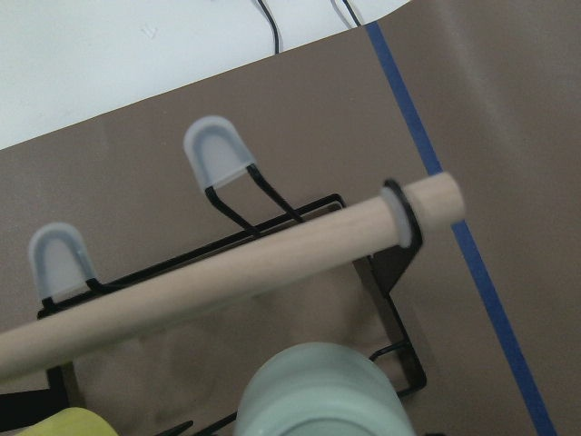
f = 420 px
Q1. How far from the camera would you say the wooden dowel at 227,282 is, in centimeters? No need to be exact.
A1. approximately 11 centimeters

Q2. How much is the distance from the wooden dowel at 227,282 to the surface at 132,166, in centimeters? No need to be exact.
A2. approximately 25 centimeters

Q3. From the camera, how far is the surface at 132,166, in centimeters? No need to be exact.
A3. approximately 33 centimeters

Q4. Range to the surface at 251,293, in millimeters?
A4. approximately 112 millimeters

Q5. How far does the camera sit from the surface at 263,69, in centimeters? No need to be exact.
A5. approximately 33 centimeters

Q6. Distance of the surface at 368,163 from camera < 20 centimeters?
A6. no

